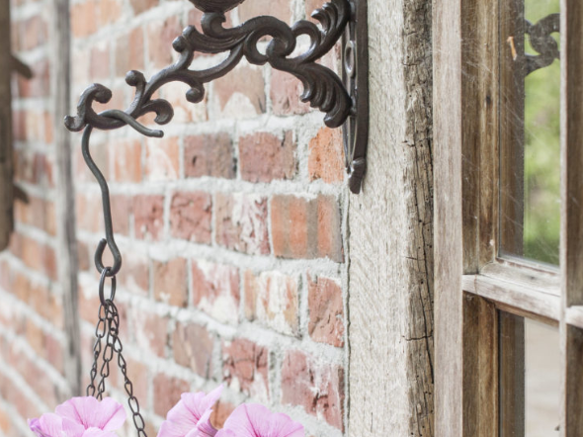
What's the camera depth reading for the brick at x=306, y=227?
1.76 m.
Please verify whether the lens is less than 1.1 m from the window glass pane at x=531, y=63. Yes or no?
No.
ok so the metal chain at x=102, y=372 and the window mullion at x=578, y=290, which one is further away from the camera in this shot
The metal chain.
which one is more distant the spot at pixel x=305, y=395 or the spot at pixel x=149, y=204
The spot at pixel x=149, y=204.
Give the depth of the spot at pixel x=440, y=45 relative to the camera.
1.54 m.
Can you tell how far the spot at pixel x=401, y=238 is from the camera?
1.59 m.
